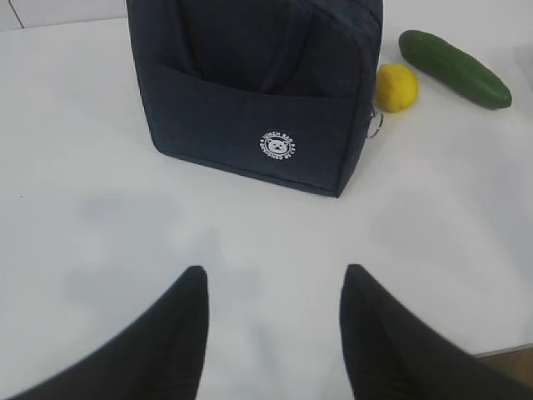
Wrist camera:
Input: Viewing this image upside down (turned, not mirrored), which side of the cucumber is the white round logo on, right or left?
Output: Right
Input: In a mirrored copy of this image, which would be further left, the white round logo or the lemon?
Output: The lemon
Input: Suppose the image were accidentally flipped left-to-right. On which side of centre would the lemon then be, left or right?
Output: Left
Input: If the picture were flipped upside down, would the cucumber be below the white round logo?
Output: Yes
